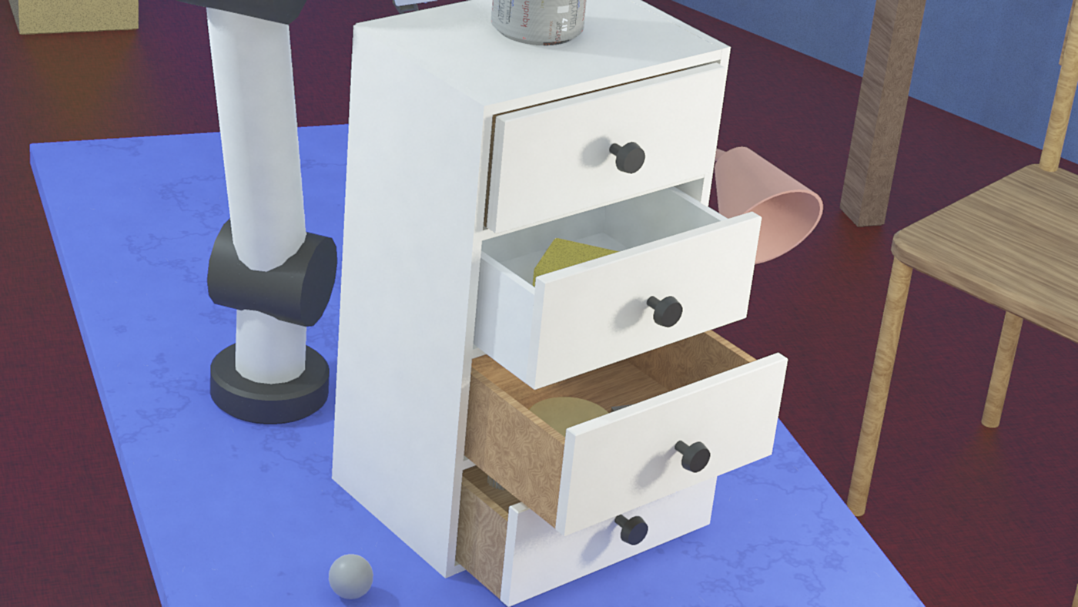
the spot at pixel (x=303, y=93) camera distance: 14.2ft.
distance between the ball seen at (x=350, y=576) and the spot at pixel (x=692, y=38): 1.8ft.
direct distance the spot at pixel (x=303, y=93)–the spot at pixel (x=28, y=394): 4.1ft.
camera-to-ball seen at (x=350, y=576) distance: 6.2ft.
